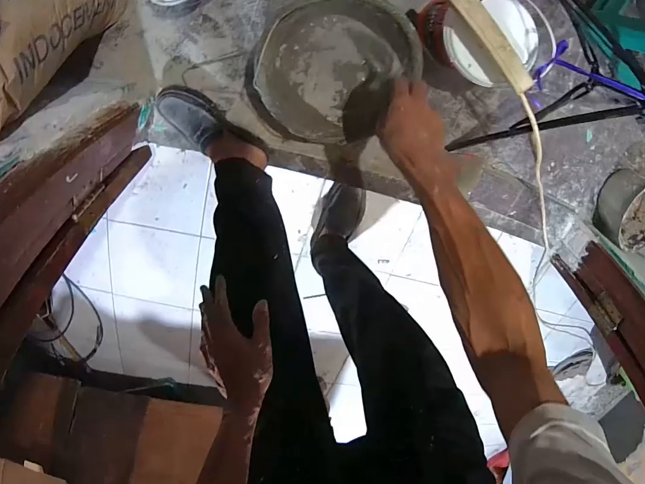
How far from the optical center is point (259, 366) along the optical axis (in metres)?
0.477

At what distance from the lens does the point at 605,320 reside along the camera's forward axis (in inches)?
30.46

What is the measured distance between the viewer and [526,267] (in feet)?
4.031

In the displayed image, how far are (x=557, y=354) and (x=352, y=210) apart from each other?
4.581 ft

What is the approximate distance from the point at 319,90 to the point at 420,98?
0.276 m

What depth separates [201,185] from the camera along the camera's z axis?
971 millimetres

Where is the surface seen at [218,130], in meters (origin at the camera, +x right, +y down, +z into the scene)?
(-0.207, -0.227, 0.705)

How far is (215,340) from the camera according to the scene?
50.2 cm

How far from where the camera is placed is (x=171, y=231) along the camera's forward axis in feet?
3.438

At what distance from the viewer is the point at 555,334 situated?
1464 mm

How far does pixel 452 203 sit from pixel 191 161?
2.459ft

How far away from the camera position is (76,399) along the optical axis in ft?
3.670

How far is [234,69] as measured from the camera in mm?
713

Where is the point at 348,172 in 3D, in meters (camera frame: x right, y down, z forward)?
(0.061, -0.163, 0.856)

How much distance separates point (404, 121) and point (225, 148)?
40.3 cm

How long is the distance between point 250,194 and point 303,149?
19.3cm

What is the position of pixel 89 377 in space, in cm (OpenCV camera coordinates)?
(-103.9, 56.7, 132.8)

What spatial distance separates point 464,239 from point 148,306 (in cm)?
115.1
